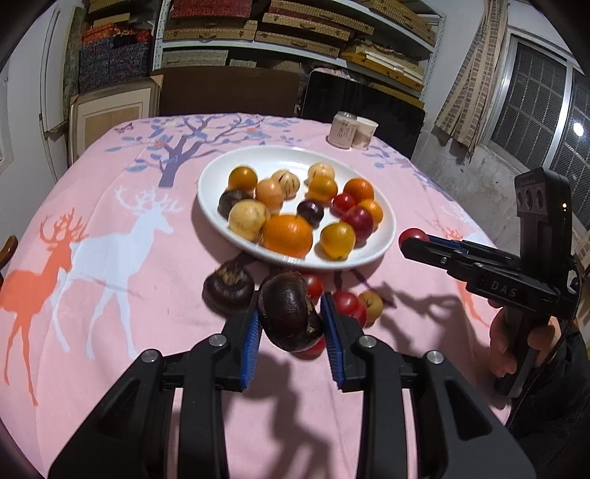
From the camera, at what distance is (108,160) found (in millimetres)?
298

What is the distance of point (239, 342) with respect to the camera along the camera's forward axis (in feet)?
0.261

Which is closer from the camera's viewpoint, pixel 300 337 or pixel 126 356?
pixel 300 337

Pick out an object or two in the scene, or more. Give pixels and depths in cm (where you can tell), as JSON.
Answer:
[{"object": "plate", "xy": [384, 240], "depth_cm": 25.3}, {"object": "dark brown wrinkled fruit", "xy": [290, 315], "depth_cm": 9.6}, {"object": "framed panel", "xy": [111, 118]}]

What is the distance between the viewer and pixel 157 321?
0.152 metres

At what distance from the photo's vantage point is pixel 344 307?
0.536 ft

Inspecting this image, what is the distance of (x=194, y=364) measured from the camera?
6.3cm

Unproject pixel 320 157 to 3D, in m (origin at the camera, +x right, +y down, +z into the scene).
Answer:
(0.049, -0.146, 0.369)

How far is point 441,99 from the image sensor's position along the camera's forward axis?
1238mm

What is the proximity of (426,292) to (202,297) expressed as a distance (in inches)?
9.76

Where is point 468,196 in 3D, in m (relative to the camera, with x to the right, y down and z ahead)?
(1.251, -0.328, 1.221)

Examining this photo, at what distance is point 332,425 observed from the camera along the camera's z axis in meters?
0.124

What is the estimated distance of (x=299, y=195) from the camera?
0.316 m

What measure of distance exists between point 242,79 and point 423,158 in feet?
4.897

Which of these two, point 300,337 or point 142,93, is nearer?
point 300,337

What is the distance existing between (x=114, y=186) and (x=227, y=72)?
116.5 centimetres

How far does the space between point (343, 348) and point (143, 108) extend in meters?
1.421

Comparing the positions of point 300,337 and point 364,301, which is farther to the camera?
point 364,301
